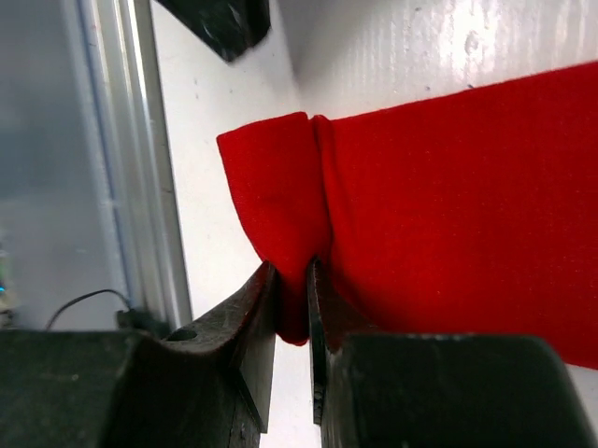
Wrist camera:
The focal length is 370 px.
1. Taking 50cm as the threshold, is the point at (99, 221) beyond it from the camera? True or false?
false
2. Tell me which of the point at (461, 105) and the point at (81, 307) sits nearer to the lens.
point at (461, 105)
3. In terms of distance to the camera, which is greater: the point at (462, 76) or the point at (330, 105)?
point at (330, 105)
